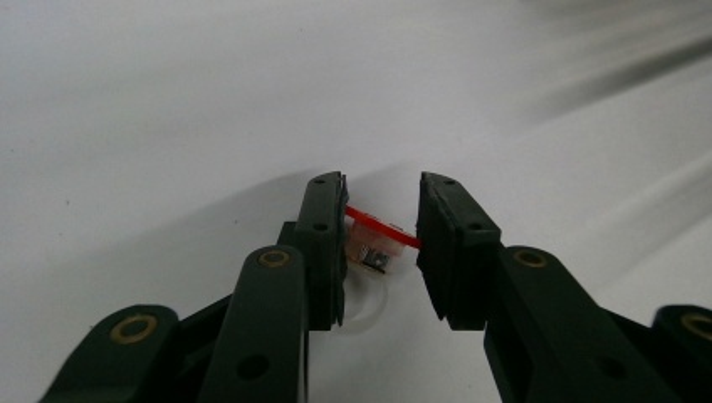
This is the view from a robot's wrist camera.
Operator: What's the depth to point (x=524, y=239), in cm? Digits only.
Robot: 13.5
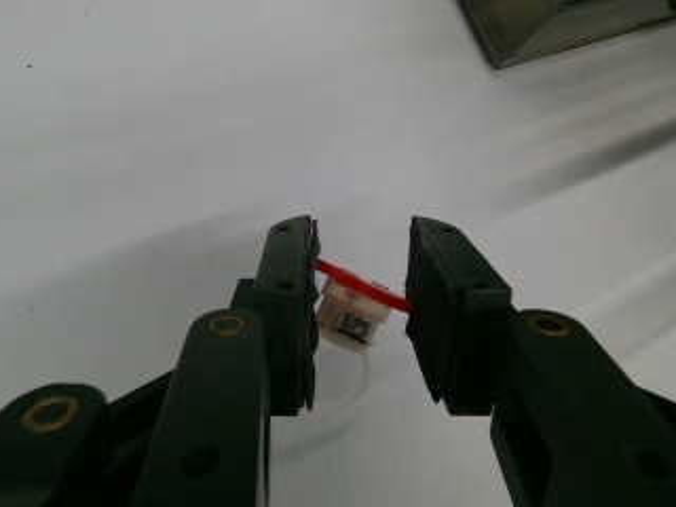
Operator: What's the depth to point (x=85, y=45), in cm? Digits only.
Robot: 13.7
